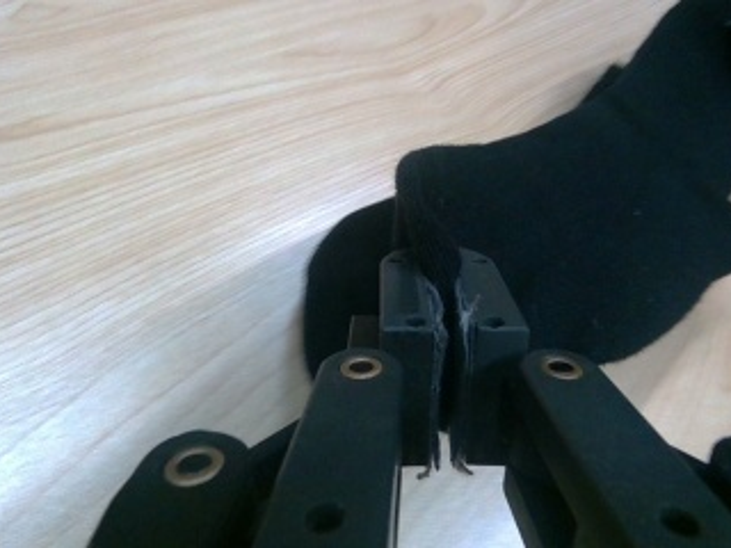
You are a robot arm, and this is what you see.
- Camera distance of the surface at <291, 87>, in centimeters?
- About 21 centimetres
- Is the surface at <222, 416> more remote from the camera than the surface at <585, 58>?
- No
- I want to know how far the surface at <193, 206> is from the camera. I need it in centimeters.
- About 17 centimetres
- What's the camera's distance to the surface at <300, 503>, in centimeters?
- About 5 centimetres
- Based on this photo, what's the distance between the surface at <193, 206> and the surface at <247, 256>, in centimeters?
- About 3 centimetres
